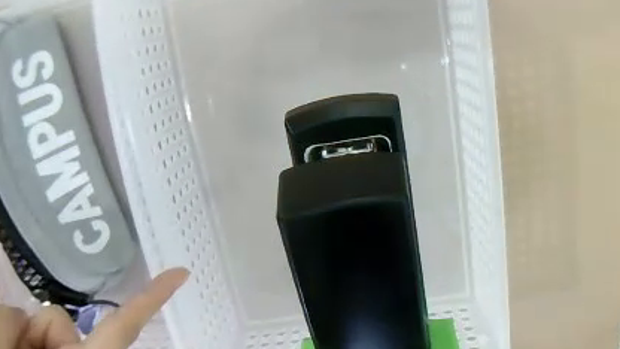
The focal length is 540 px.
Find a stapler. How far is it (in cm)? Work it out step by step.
Location: (355, 306)
Opposite edges: (298, 293), (422, 277)
Span in pixels = √((422 − 298)² + (293 − 277)²) = 125 px
Actual span ≈ 2.7 cm
Depth = focal length × actual span / span in pixels = 540 × 2.7 / 125 = 11.7 cm
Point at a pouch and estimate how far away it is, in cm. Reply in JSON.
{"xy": [46, 163], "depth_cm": 32.7}
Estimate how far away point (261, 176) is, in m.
0.380
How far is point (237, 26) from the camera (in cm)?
34.2
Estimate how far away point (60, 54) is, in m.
0.330
